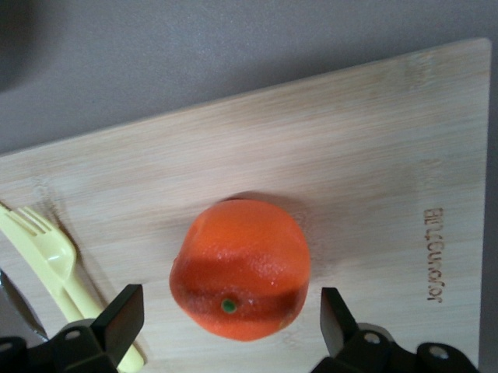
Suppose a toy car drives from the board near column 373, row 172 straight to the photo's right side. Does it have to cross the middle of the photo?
no
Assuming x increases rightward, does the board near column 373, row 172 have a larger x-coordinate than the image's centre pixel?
yes
